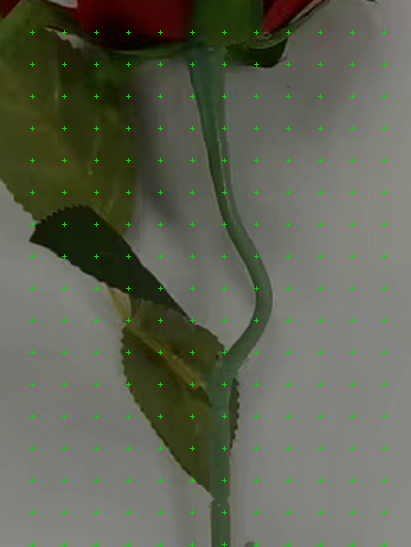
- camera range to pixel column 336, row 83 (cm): 18.3
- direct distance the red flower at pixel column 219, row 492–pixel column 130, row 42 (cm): 11.8
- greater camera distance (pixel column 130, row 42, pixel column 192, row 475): pixel column 192, row 475
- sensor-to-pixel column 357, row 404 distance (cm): 19.1
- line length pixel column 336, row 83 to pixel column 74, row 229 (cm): 8.3
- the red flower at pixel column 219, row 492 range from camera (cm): 18.5
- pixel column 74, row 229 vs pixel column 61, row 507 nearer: pixel column 74, row 229
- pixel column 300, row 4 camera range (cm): 14.5
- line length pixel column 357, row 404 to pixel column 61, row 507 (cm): 9.9
